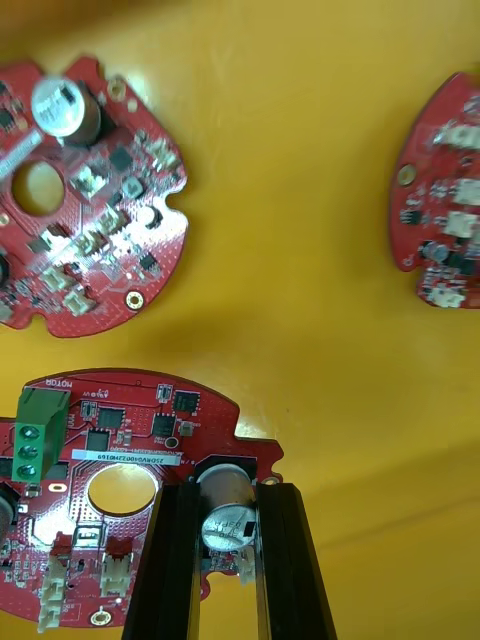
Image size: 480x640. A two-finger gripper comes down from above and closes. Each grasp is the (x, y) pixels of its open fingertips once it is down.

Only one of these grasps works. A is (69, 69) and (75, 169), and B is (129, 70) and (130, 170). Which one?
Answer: A

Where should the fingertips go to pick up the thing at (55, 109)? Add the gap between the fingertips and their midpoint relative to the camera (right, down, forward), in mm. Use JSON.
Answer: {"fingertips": [[49, 172], [106, 62]], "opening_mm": 38, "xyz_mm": [-49, -60, 123]}

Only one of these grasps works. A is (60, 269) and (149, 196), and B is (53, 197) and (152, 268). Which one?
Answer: B

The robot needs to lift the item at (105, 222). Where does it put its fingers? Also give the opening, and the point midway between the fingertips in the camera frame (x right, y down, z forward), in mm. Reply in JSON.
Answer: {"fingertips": [[71, 202], [137, 259]], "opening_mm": 29, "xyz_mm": [-43, -27, 133]}

